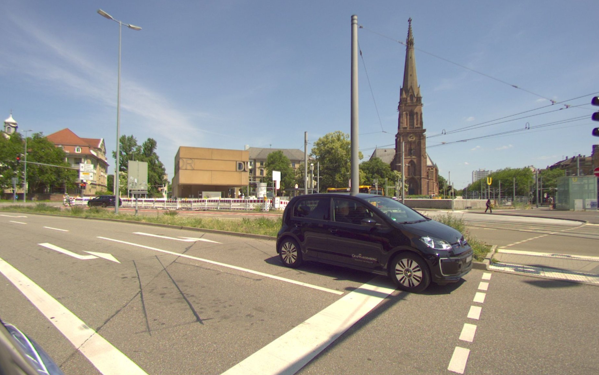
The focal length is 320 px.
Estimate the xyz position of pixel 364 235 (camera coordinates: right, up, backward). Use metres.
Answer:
(1.06, -0.76, -5.33)

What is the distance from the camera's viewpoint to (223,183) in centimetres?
4332

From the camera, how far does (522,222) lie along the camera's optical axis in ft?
67.3

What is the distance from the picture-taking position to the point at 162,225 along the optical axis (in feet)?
47.4

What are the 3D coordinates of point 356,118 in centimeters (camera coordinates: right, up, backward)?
(184, 218, -1061)

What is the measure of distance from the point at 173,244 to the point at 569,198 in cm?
4805

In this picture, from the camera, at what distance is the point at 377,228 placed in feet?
17.3

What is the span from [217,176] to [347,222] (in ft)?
126

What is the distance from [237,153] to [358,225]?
1545 inches

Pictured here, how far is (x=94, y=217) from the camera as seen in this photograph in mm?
19327

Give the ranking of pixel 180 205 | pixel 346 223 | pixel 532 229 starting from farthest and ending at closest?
pixel 180 205, pixel 532 229, pixel 346 223

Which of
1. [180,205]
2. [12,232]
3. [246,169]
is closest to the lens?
[12,232]

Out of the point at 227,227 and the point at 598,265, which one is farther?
the point at 227,227

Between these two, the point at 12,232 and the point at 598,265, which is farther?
the point at 12,232

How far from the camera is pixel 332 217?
6.15m

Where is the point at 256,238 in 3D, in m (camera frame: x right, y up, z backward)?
(-1.40, -1.60, -10.41)

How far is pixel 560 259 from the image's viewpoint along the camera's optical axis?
7.66 m

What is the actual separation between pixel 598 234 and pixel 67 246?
1913 cm

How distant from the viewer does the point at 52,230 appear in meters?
14.2

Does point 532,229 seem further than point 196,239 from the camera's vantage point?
Yes

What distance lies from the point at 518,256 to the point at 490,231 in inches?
287

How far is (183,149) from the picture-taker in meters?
41.3

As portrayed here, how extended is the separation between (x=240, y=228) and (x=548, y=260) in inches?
382
